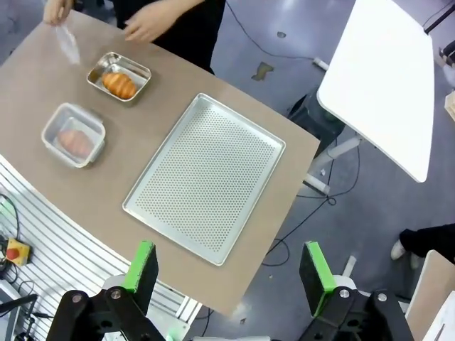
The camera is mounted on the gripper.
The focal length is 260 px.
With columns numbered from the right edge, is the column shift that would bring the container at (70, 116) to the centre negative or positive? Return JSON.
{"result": "negative"}
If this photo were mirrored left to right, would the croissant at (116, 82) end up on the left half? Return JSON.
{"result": "no"}
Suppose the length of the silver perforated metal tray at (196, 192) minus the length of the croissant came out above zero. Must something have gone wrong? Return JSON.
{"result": "no"}
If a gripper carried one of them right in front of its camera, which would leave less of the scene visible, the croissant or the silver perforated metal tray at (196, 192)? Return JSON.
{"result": "the silver perforated metal tray"}
